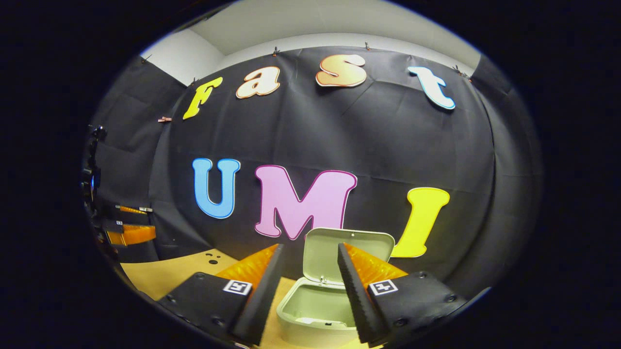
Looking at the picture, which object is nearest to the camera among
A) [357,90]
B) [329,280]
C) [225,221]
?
[329,280]

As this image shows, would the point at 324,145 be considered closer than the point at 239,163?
Yes

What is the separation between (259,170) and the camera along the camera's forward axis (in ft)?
1.72

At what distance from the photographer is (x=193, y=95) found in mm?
610

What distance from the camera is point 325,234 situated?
0.29 meters

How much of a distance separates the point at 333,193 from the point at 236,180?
37.4cm

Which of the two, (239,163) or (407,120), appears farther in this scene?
(239,163)

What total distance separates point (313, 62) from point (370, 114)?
1.194 feet

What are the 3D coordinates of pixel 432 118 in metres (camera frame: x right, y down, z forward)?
(0.411, -0.238, 0.362)

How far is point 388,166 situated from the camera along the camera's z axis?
1.362 ft

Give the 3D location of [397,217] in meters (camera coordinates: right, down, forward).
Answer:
(0.267, 0.131, 0.413)

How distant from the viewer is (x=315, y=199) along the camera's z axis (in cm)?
47.7

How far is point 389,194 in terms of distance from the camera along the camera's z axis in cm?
41.6

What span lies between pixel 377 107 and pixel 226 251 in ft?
3.40

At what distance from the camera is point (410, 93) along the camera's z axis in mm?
377

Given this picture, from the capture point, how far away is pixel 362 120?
0.43 m

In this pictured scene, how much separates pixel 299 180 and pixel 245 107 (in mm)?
420

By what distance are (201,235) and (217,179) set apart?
49.7 cm

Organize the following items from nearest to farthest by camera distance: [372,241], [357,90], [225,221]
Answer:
[372,241] → [357,90] → [225,221]

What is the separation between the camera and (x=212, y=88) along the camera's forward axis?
577 mm

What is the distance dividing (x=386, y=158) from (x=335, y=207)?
0.740 feet

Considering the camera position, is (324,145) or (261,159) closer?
(324,145)

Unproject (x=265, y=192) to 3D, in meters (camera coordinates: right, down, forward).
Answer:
(-0.155, 0.047, 0.524)
